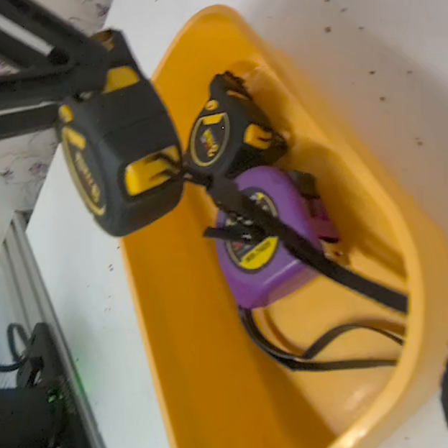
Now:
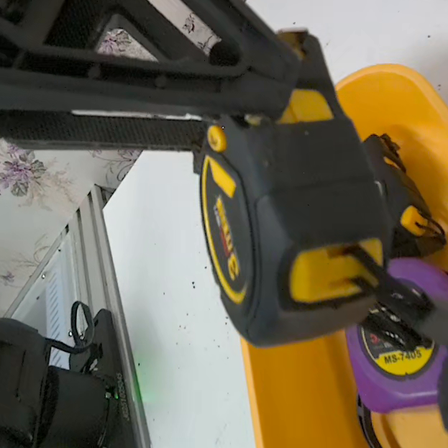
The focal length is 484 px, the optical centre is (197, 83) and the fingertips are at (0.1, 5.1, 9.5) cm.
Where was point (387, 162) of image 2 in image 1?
[231, 94]
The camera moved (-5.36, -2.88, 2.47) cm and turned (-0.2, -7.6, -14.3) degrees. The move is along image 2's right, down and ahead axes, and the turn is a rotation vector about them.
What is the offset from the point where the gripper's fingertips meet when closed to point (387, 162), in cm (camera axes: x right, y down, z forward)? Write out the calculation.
In image 1: (231, 94)
Lens distortion: small
Without the rotation = (231, 94) rotated by (0.2, 7.6, 14.3) degrees = (292, 109)
Disparity in x = 292 − 387 = -95 px
Pixels from centre = 292 − 197 = 95 px
Depth = (focal length × move right − pixels from centre × move ahead) ÷ disparity = (484 × (-5.36) − 95 × 2.47) ÷ (-95) = (-2594.24 − 234.65) ÷ (-95) = -2828.89 ÷ (-95) = 29.8 cm
Right of the camera ≈ 11.6 cm
Down from the camera ≈ 4.5 cm
Offset = (right, down, depth) − fingertips = (11.6, 4.5, 29.8) − (0.1, 5.1, 9.5) = (11.5, -0.6, 20.3) cm
If I closed now, would that point be between the fingertips? no
